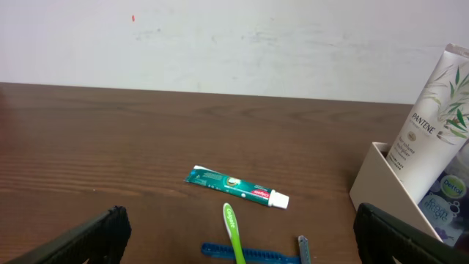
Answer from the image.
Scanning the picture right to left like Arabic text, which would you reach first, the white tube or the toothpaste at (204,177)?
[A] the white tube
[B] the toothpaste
A

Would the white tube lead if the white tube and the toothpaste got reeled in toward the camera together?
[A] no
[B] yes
B

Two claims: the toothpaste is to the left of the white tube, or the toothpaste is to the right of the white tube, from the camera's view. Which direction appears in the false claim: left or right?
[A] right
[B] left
A

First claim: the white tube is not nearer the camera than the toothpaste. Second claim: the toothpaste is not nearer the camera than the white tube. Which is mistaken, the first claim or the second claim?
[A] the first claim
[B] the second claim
A

